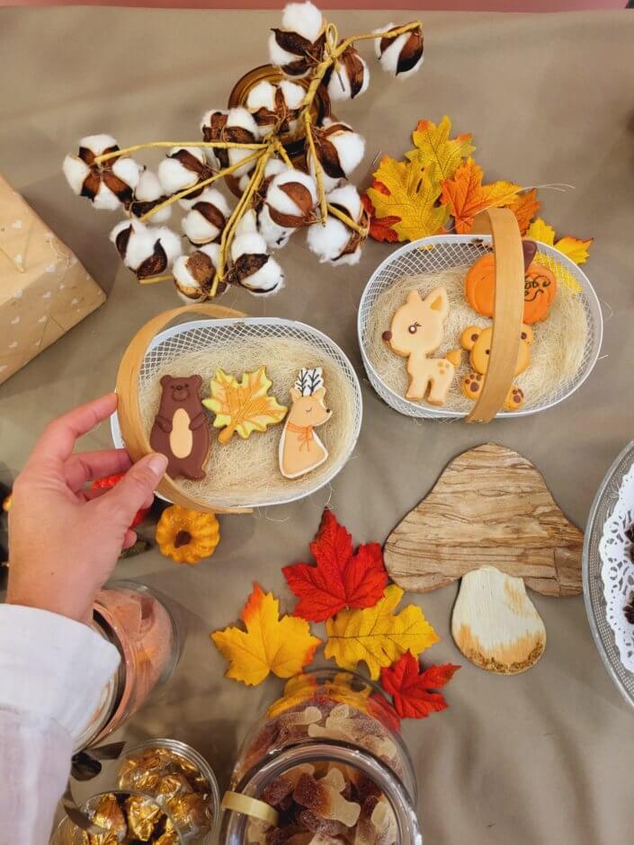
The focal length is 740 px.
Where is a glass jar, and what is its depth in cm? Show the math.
Position in the image: (136, 651)
Edge pixels: (98, 742), (145, 586)
Apparent span = √((145 − 98)² + (742 − 586)²) = 163 px
Real span ≈ 11.6 cm
Distance = focal length × real span / apparent span = 740 × 11.6 / 163 = 52.7 cm
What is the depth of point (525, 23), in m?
0.635
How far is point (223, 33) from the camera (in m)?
0.639
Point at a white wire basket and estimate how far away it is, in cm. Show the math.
Position in the image: (229, 337)
Edge pixels: (132, 342), (357, 438)
Apparent span = √((357 − 132)² + (438 − 342)²) = 245 px
Real span ≈ 19.3 cm
Distance = focal length × real span / apparent span = 740 × 19.3 / 245 = 58.3 cm
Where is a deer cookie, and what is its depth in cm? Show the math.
Position in the image: (423, 342)
Edge pixels: (416, 290), (431, 404)
Apparent span = √((431 − 416)² + (404 − 290)²) = 115 px
Real span ≈ 8.9 cm
Distance = focal length × real span / apparent span = 740 × 8.9 / 115 = 57.3 cm
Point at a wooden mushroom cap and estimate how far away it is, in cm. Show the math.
Position in the image: (486, 529)
Edge pixels: (393, 530), (575, 527)
Apparent span = √((575 − 393)² + (530 − 527)²) = 182 px
Real span ≈ 14.0 cm
Distance = focal length × real span / apparent span = 740 × 14.0 / 182 = 56.9 cm
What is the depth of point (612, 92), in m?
0.638
